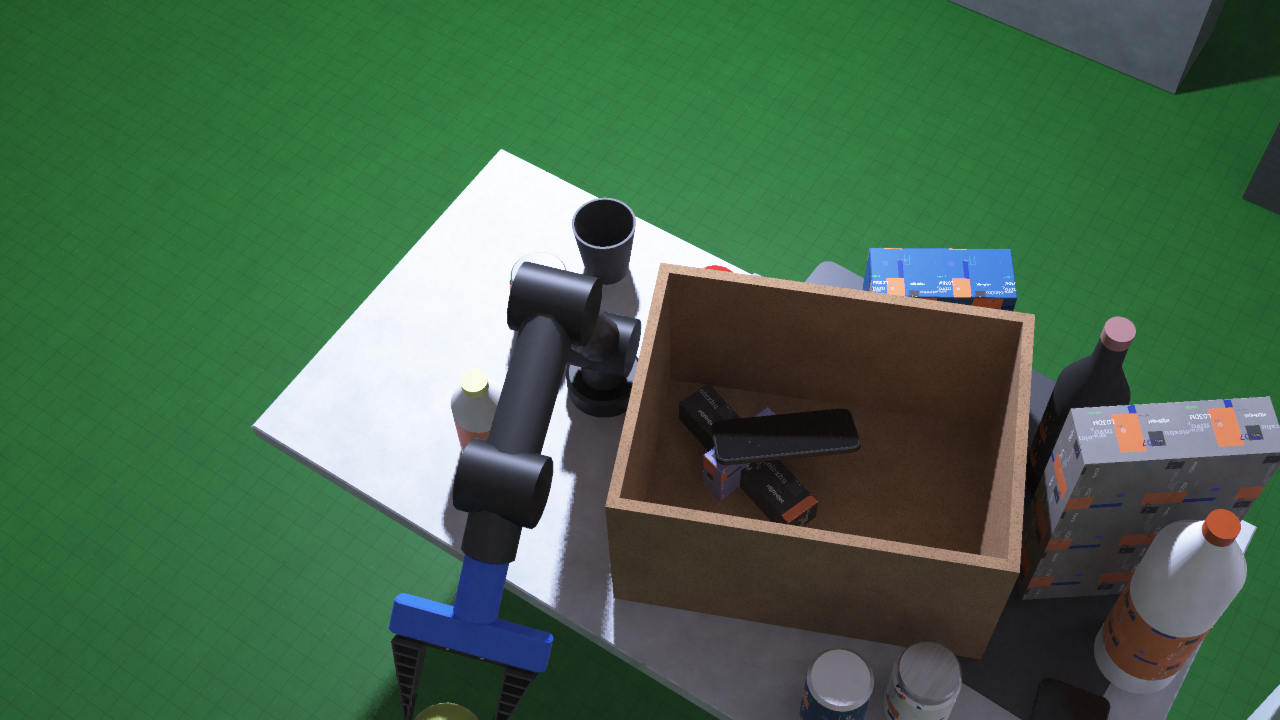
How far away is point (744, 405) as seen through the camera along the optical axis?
1786 millimetres

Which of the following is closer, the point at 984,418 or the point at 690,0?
the point at 984,418

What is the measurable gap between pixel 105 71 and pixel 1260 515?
233.7cm

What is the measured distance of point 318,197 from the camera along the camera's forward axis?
2.873 metres

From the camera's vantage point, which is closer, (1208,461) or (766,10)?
(1208,461)

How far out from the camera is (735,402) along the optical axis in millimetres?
1788

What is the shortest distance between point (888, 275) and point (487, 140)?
1.461m

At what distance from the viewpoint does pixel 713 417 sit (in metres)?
1.732

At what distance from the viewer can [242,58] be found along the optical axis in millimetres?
3073

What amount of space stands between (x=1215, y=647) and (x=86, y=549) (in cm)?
181.5

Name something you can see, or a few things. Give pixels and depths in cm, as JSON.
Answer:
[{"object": "jar", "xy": [923, 683], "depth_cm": 149.2}, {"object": "box", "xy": [756, 476], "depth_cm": 169.0}]

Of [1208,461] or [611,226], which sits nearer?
[1208,461]

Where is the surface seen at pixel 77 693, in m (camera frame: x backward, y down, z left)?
(-2.349, 0.519, 0.875)

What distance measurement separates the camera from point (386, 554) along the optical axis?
2.466m

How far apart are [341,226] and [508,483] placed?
5.140ft

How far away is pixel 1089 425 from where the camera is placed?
4.631 ft

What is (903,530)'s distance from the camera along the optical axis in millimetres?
1693

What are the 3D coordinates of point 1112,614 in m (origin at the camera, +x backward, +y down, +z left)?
(-1.549, 0.261, -0.485)
